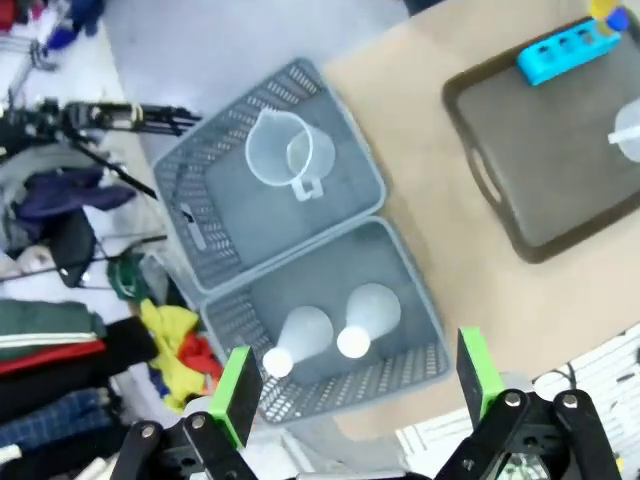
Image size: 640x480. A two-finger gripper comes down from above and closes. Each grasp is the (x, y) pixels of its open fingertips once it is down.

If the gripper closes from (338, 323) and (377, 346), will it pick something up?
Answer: Yes

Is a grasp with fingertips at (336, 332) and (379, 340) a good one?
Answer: Yes

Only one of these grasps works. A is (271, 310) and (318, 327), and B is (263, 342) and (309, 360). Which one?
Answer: B

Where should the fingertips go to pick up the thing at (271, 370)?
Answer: [[274, 336], [305, 365]]

